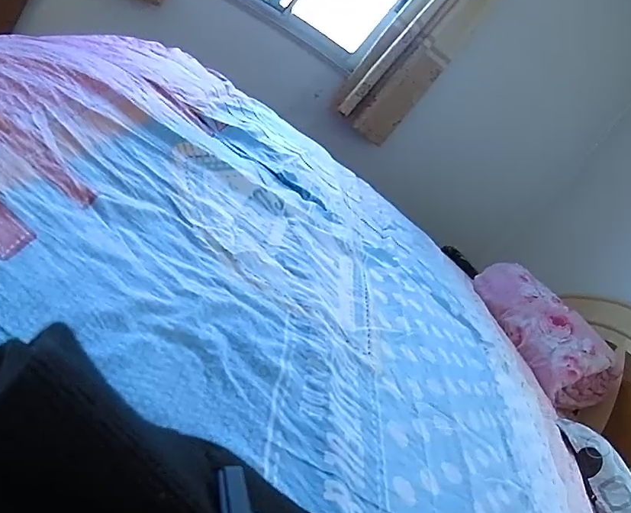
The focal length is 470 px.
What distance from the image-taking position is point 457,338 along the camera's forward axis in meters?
0.855

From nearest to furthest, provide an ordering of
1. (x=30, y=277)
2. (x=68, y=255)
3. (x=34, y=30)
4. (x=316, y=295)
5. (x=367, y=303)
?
(x=30, y=277) < (x=68, y=255) < (x=316, y=295) < (x=367, y=303) < (x=34, y=30)

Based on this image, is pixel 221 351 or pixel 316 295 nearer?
pixel 221 351

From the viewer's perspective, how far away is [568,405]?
50.51 inches

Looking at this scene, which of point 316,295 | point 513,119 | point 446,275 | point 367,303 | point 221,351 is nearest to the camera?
point 221,351

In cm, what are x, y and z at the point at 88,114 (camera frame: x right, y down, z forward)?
(-23.8, -17.0, 46.4)

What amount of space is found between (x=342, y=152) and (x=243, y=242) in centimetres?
191.9

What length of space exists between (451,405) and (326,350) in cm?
24.3

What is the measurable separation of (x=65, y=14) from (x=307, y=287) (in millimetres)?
2221

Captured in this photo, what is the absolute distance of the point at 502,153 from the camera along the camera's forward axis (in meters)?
2.354

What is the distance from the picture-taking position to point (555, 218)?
233.3 centimetres

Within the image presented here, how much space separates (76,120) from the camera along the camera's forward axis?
43.7 centimetres

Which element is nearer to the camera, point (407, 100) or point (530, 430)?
point (530, 430)

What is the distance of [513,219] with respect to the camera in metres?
2.500

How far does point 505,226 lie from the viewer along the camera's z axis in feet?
8.254

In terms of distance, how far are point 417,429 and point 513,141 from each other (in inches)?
88.72

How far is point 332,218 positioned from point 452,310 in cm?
36.2

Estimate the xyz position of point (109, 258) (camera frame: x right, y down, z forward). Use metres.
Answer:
(-0.146, -0.002, 0.313)

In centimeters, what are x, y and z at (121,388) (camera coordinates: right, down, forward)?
(-10.4, 7.0, 22.9)

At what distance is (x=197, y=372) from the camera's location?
29.2cm

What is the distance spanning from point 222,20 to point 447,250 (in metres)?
1.506

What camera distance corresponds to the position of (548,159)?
236.0cm

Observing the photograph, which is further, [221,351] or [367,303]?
[367,303]
